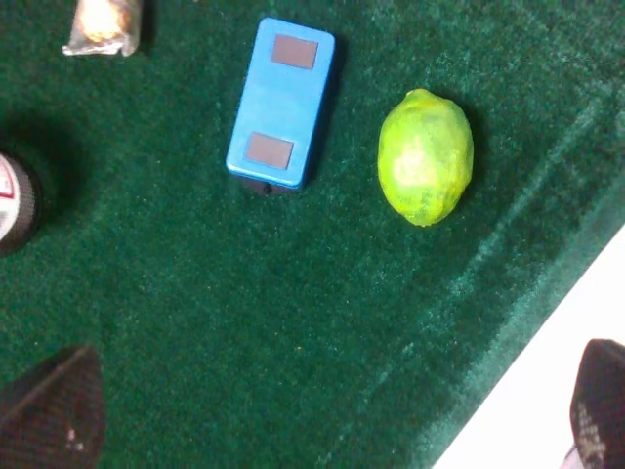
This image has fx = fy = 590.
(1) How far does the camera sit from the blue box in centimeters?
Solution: 41.2 centimetres
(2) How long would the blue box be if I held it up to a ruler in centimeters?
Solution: 11.1 centimetres
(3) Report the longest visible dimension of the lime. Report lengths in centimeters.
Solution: 9.0 centimetres
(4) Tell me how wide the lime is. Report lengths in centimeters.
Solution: 6.1 centimetres
